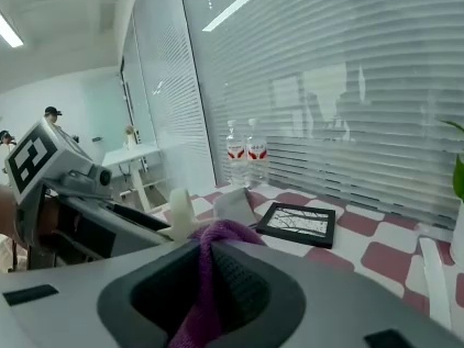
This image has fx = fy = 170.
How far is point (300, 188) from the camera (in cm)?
46.7
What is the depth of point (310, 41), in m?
0.324
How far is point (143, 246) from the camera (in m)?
0.098
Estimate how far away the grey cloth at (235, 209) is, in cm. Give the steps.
Real span ≈ 9.2 cm
Edges: (215, 216), (249, 205)
Span in the image = sqrt((249 - 215)^2 + (216 - 205)^2) = 36 px
Depth = focal length * real span / span in the image = 170 * 9.2 / 36 = 43.4 cm
